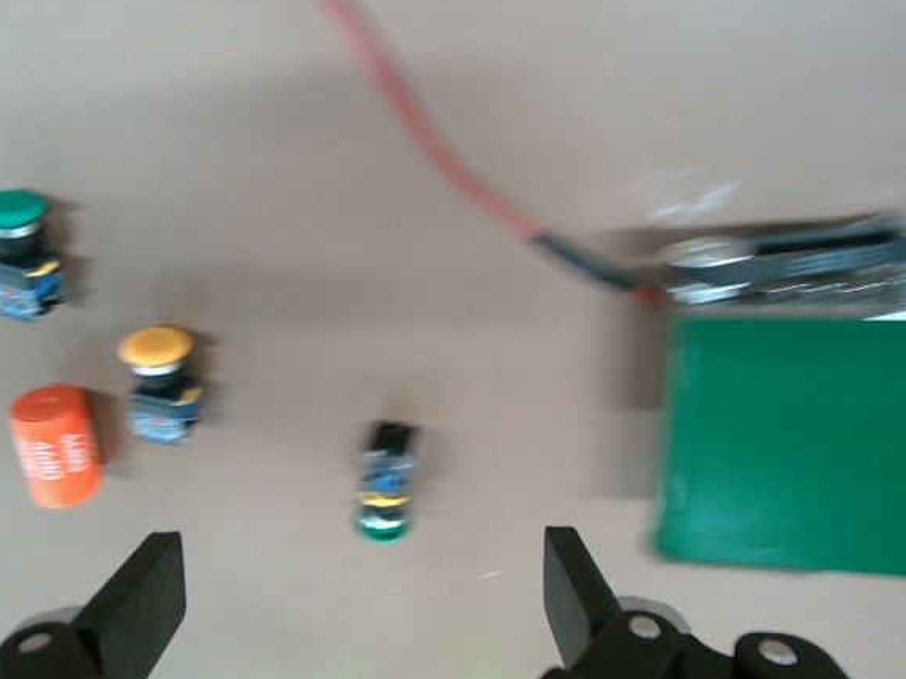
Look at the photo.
If your gaze crosses the photo side to side and lands on the green-capped button @ <13, 209> later than the yellow button @ <160, 345>, which edge is it heading toward, left or right?
left

If you walked around to the far side and faced the camera, would the green-capped button @ <13, 209> be on your right or left relative to the yellow button @ <160, 345>?
right

